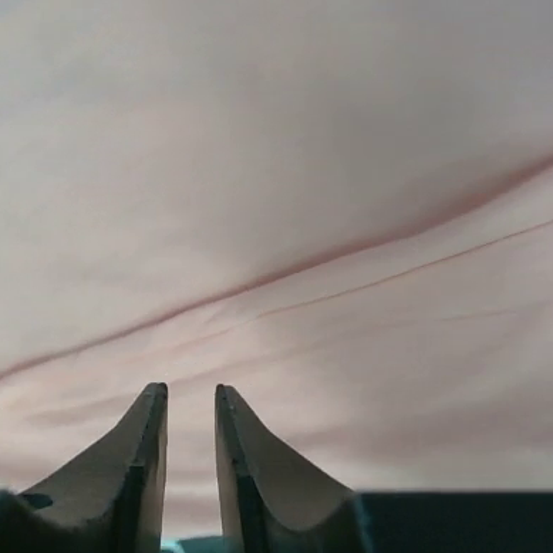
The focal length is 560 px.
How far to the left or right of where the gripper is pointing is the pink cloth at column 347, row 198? 0.058 metres right to line up with the pink cloth.
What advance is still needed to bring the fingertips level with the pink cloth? Looks like 0.087 metres.
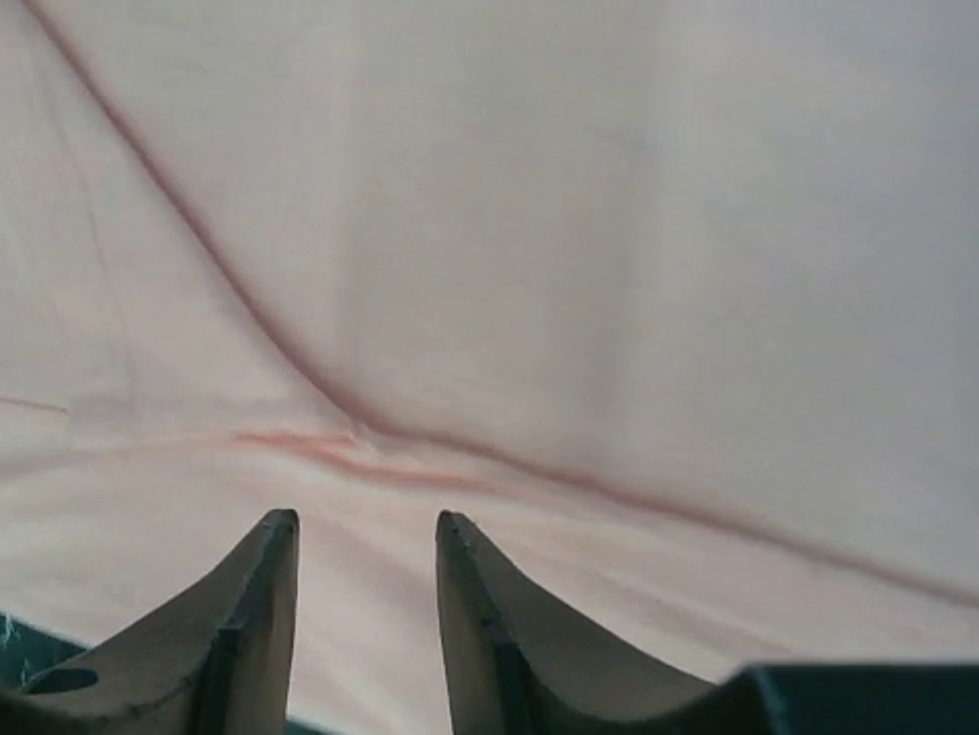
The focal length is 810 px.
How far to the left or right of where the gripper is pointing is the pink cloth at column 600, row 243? 0.069 metres right to line up with the pink cloth.
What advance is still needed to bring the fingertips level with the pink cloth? Looks like 0.112 metres.
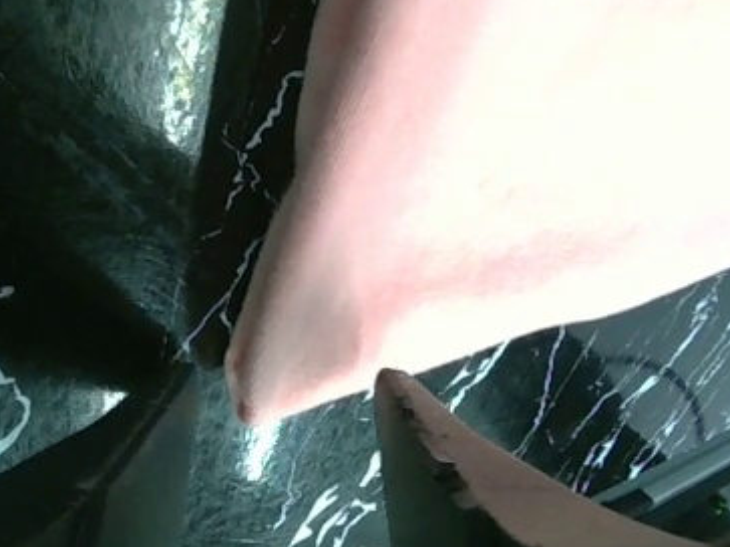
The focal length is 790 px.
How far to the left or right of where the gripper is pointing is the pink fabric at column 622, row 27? 0.069 metres right to line up with the pink fabric.
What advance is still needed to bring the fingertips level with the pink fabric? Looks like 0.061 metres.
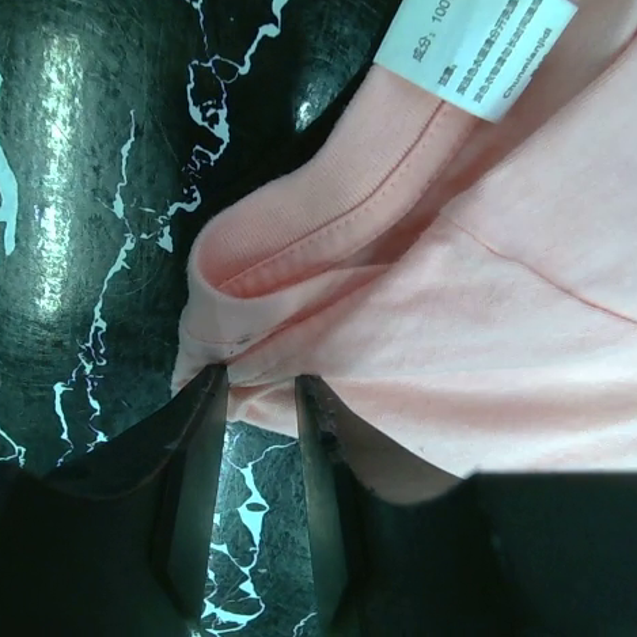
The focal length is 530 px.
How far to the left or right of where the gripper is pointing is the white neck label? 0.043 metres right to line up with the white neck label.
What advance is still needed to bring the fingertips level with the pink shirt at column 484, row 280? Looks like 0.010 metres.
